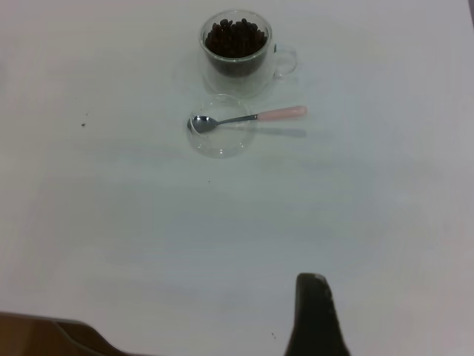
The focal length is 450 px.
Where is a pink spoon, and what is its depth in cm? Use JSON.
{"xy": [203, 124], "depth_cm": 56.7}
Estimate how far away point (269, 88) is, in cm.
59.2
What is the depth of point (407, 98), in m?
0.577
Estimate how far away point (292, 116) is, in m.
0.564
